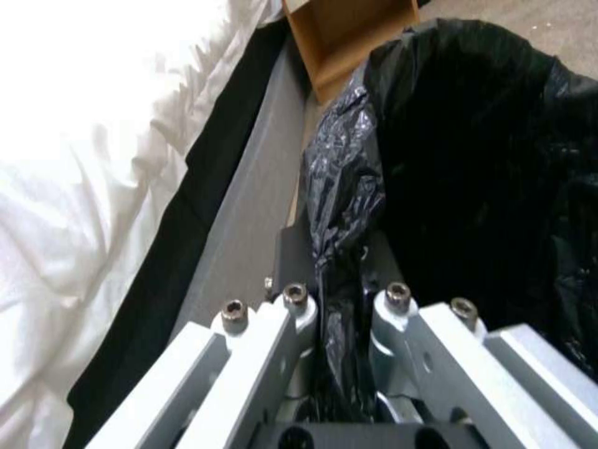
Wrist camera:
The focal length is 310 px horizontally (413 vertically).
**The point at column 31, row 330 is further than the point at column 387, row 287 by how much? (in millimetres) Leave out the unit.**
199

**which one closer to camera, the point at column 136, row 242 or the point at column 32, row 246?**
point at column 32, row 246

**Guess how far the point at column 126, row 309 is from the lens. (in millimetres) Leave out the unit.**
443

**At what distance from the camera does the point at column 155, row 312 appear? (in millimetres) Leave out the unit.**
487

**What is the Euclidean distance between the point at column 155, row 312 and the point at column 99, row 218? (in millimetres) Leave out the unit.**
153

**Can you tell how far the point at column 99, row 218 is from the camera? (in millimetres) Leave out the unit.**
385

